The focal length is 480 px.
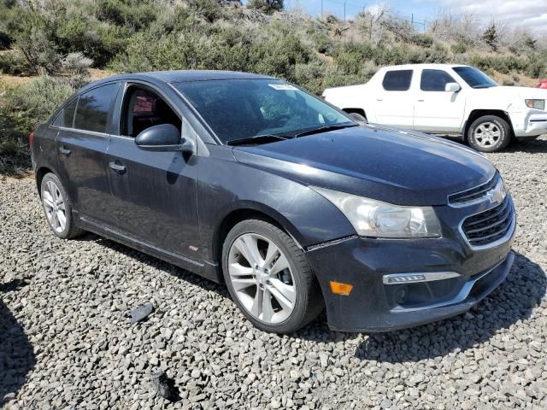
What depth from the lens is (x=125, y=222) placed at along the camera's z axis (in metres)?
4.07

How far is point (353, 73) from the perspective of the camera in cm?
2109

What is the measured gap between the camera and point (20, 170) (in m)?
8.30

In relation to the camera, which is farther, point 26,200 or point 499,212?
point 26,200

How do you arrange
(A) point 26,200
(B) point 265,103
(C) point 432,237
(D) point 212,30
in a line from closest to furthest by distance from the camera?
(C) point 432,237, (B) point 265,103, (A) point 26,200, (D) point 212,30

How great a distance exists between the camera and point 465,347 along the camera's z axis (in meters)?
2.96

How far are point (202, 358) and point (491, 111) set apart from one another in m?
8.29

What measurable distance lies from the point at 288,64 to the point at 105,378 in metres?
16.7

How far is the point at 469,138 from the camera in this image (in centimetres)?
951

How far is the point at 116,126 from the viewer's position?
4117mm

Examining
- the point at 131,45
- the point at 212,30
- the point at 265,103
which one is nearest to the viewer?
the point at 265,103

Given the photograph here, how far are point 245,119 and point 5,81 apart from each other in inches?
453

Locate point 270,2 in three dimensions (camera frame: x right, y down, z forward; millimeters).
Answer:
(-202, -13647, 32531)

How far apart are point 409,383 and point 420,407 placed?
0.18 m

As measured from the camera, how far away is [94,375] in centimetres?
294

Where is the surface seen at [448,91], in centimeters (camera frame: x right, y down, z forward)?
(347, -225, 956)

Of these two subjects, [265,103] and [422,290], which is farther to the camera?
[265,103]

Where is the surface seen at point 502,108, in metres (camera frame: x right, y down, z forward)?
(4.27, -1.79, 8.99)

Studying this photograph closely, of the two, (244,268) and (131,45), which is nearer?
(244,268)

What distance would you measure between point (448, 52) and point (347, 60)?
15067 mm

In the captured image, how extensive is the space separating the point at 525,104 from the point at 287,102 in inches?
260

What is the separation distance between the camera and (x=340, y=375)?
281cm

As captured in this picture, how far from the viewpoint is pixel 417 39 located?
36.2m
